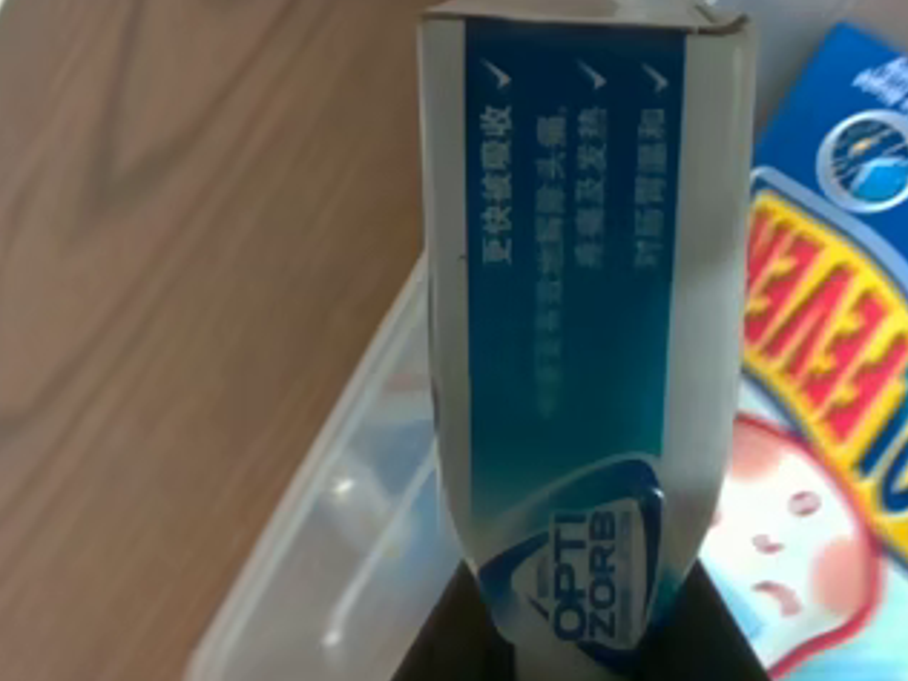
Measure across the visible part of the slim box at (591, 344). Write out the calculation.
True size ≈ 2.3 cm
Edge pixels: (429, 344), (737, 344)
Size in the image = 737 − 429 = 308 px
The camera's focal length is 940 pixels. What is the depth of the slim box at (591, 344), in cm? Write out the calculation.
Distance = focal length × true size / size in the image = 940 × 2.3 / 308 = 7.0 cm
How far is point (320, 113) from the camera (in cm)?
30.1
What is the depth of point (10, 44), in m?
0.37
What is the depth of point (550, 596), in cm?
7.2
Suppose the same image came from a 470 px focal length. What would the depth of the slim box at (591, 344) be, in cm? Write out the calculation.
Distance = focal length × true size / size in the image = 470 × 2.3 / 308 = 3.5 cm
